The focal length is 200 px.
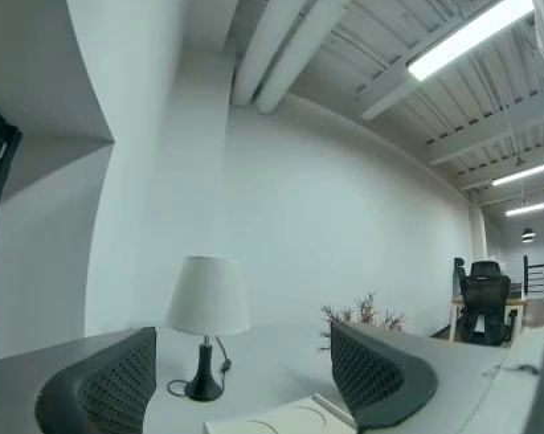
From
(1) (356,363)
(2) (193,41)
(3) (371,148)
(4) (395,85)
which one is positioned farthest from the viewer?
(3) (371,148)

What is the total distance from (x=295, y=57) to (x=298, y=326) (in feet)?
5.469

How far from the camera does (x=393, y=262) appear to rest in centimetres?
187.8

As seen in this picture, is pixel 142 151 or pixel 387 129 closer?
pixel 142 151

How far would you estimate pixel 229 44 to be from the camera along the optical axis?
51.24 inches

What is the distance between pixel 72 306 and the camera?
10.35 inches

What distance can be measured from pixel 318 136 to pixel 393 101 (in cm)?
84.5

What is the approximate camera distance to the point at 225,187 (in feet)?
4.233

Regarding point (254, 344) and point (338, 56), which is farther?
point (338, 56)

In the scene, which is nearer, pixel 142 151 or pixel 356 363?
pixel 356 363

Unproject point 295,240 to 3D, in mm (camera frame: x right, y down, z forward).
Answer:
(172, 165, 1432)

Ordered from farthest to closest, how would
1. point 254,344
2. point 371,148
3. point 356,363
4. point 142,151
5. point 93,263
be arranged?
point 371,148, point 254,344, point 142,151, point 93,263, point 356,363

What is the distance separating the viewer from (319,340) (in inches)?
36.06

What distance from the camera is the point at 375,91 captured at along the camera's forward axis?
1.735m

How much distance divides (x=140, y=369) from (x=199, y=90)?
1466mm

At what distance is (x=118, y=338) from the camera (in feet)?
0.195

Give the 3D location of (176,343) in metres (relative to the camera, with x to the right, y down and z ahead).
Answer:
(-0.359, 0.502, 0.643)

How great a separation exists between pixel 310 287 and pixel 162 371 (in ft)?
3.721

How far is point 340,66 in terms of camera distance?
5.395 feet

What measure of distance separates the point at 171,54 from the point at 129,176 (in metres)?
0.706

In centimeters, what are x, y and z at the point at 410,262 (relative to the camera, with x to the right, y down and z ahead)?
(155.1, 48.8, 202.3)

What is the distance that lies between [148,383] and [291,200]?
4.766ft

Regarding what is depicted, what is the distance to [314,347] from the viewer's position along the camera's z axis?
0.819 metres
